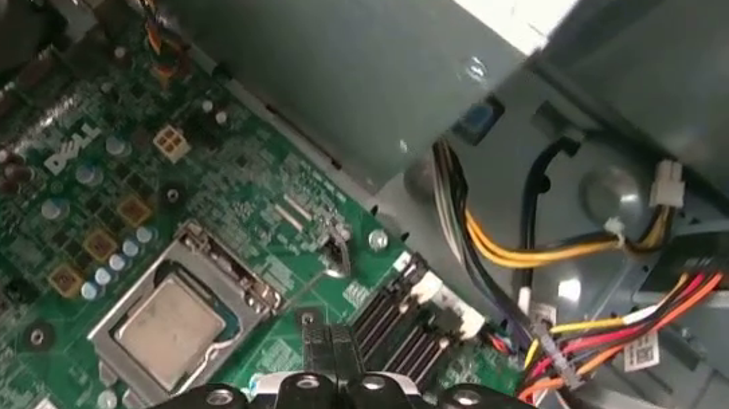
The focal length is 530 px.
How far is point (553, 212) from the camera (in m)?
0.222
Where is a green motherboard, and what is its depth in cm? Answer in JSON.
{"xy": [121, 154], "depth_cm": 21.4}
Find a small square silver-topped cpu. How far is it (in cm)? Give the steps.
Position in the image: (172, 329)
Edge pixels: (140, 363), (202, 298)
Apparent span = sqrt((202 - 140)^2 + (363 - 298)^2) = 90 px
Actual span: about 3.1 cm
Depth = focal length * actual span / apparent span = 530 * 3.1 / 90 = 18.3 cm
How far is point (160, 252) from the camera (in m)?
0.204
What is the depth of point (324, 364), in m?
0.127
